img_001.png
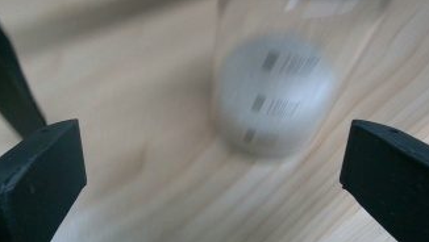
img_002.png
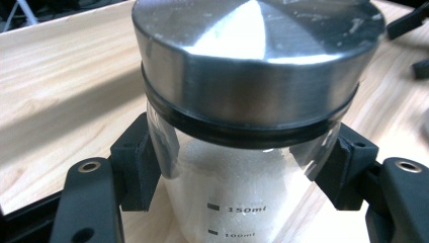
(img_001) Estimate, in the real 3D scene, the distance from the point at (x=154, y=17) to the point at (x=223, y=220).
7.3 inches
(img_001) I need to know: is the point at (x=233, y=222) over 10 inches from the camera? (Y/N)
N
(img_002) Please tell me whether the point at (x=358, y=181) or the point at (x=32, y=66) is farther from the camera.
the point at (x=32, y=66)
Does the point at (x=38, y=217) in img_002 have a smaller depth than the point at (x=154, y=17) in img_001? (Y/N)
Y
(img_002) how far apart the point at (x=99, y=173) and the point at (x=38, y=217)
0.8 inches
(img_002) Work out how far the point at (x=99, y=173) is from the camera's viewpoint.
2.8 inches
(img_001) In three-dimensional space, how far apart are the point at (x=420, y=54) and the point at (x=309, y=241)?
7.1 inches
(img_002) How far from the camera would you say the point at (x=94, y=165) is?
3.0 inches
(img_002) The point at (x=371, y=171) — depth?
3.2 inches
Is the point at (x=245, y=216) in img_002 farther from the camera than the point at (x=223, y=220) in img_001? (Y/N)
N
